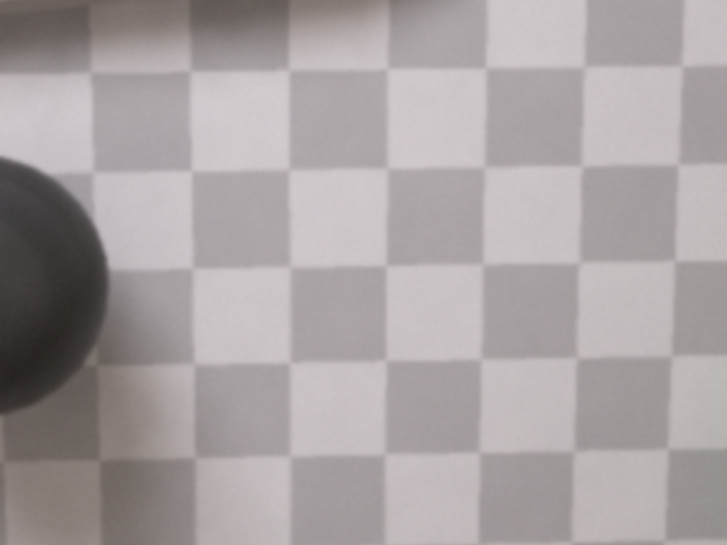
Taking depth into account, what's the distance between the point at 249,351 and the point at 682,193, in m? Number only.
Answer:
0.084
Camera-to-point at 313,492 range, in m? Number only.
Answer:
0.222
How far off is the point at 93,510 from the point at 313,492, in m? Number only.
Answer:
0.041
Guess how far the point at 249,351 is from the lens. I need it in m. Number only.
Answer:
0.216
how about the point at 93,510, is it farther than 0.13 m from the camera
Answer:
Yes
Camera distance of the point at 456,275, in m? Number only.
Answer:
0.221
